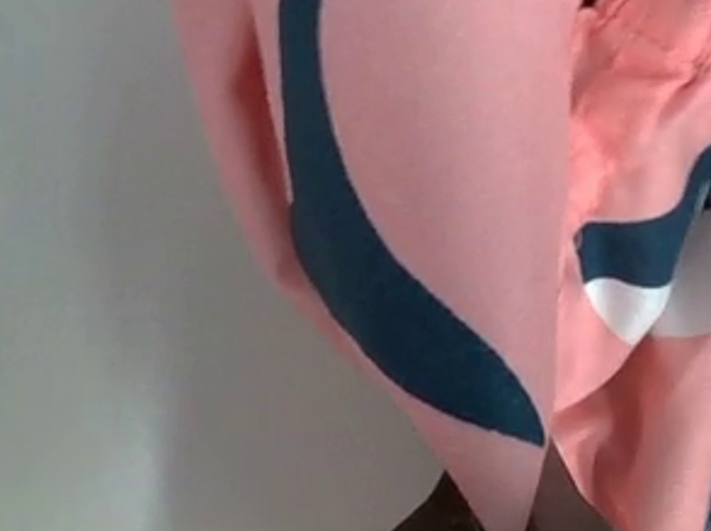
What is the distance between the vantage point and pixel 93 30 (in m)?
0.190

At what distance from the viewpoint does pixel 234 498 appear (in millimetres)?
213

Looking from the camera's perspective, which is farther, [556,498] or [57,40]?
[57,40]

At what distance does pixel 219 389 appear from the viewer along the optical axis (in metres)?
0.208

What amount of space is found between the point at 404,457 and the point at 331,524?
0.075ft

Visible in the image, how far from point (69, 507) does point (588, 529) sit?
5.57 inches

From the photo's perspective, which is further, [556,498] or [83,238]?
[83,238]

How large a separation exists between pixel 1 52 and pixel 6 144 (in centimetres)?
1.7

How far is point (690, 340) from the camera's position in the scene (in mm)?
176

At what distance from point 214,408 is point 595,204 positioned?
0.093 m

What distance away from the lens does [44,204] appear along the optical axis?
19.4 cm

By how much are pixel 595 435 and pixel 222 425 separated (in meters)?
0.080

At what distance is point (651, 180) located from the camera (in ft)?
0.549

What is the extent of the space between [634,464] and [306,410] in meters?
0.073

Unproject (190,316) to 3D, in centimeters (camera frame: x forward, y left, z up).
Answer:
(20.4, 3.4, -1.1)

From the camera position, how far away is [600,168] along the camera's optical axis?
16.9 cm

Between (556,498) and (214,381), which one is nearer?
(556,498)

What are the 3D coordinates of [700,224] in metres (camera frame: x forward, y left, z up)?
(0.178, -0.066, 0.008)

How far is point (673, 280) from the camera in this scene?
0.176m

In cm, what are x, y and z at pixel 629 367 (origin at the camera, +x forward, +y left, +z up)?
(18.2, -5.4, -2.0)

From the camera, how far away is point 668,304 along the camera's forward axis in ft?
0.588
